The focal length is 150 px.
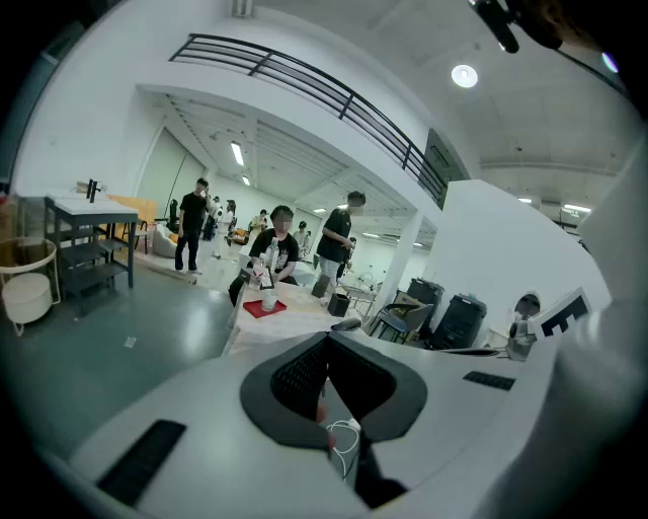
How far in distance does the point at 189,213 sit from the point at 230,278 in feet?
4.48

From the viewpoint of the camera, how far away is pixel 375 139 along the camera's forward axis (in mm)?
2195

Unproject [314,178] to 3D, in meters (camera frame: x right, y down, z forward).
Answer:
(-0.292, -2.090, 3.775)

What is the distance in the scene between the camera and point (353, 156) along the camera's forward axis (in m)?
1.96

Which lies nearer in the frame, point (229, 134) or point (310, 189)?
point (229, 134)

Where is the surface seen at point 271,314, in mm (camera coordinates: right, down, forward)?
(-239, 254, 637)

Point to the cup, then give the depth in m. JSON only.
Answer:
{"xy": [268, 301], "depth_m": 0.632}

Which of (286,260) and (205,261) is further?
(205,261)

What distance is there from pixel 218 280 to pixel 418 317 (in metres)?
3.10

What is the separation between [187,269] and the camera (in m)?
2.19

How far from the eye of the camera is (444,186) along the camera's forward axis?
3.28 meters

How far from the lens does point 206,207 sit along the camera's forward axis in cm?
202.9

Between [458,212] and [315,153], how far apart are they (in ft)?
10.86

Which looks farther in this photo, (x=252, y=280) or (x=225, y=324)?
(x=225, y=324)

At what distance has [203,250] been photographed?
132.37 inches

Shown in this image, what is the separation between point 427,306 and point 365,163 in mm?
2124

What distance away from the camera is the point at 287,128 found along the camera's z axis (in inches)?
64.32

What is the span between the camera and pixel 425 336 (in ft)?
7.77
